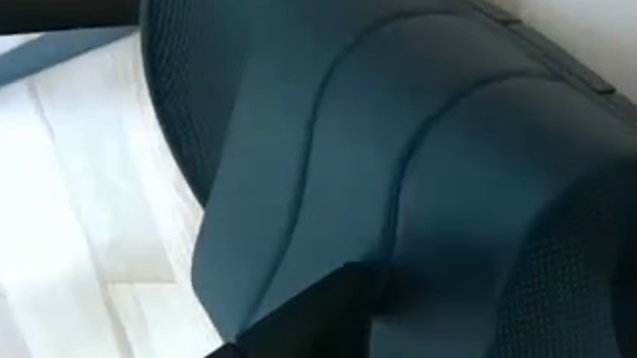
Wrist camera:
From where the picture was taken, the spot at 393,59 is about 106 millimeters away.
The spot at 110,256 and the spot at 393,59 sit about 195 millimeters from each other.
The distance of the spot at 503,16 from the spot at 289,50 is about 44 millimeters.
A straight line from the spot at 86,161 to the spot at 550,243 would be 208 millimeters long.
Compared with the spot at 503,16, the spot at 86,161 is farther from the lens by 136 millimeters.
The z-distance from the camera to the spot at 260,222 is 130 millimeters.
The spot at 289,50 has a depth from the camera of 120 millimeters.
